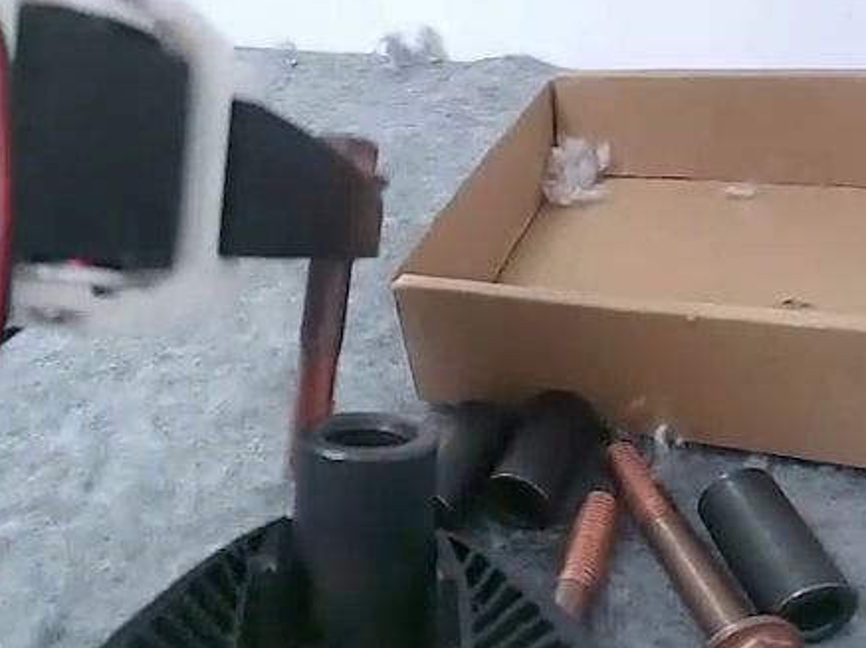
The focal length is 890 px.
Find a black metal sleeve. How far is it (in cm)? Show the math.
Position in the image: (773, 551)
Endpoints: (738, 582), (811, 531)
Apparent size = √((811 − 738)² + (582 − 531)²) = 89 px
True size ≈ 1.9 cm
Distance = focal length × true size / apparent size = 890 × 1.9 / 89 = 19.0 cm
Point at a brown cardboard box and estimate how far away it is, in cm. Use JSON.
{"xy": [809, 318], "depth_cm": 19.0}
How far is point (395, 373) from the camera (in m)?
0.273
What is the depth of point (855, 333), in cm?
18.4
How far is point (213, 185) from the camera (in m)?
0.131
